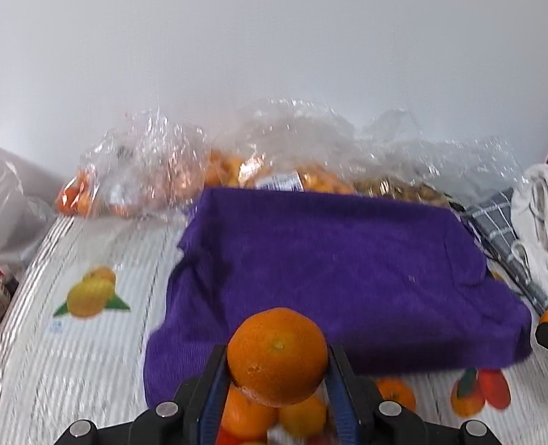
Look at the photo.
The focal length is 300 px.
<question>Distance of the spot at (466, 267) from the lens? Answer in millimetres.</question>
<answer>303</answer>
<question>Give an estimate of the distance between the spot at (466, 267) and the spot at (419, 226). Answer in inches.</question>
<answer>3.4</answer>
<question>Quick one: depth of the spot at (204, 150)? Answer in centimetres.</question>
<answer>37.4</answer>
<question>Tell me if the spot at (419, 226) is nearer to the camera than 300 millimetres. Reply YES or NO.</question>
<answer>NO</answer>
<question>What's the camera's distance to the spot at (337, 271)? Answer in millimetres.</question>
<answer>297</answer>
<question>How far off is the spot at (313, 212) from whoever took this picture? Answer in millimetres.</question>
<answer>356</answer>
